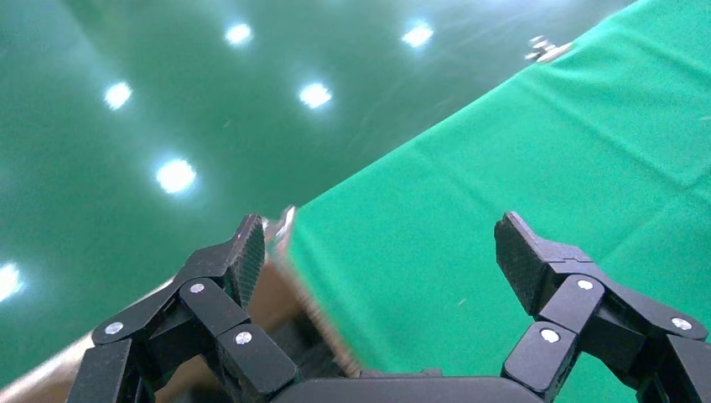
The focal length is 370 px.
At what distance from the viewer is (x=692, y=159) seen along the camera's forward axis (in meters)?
0.591

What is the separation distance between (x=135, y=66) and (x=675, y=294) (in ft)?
3.099

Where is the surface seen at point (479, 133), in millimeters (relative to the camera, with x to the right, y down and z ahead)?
(206, -122, 611)

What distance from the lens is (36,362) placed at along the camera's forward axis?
1.470ft

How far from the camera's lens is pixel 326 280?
19.65 inches

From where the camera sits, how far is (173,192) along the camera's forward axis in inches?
21.96

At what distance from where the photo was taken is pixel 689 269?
19.67 inches

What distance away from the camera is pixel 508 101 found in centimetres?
64.4

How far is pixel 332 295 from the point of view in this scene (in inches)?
19.31

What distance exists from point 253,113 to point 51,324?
0.414m

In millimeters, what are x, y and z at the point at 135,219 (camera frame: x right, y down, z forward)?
(-327, 20, 537)

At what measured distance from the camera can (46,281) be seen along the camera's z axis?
0.494 m

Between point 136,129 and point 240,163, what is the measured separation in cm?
19.8

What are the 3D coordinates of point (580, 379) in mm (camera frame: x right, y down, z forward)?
(271, 210, 437)

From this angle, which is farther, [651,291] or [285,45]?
[285,45]

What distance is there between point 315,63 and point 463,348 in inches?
21.45

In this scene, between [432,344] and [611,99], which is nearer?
[432,344]

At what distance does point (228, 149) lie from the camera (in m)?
0.595

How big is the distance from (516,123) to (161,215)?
0.589 meters

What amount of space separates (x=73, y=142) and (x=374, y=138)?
50.0 centimetres
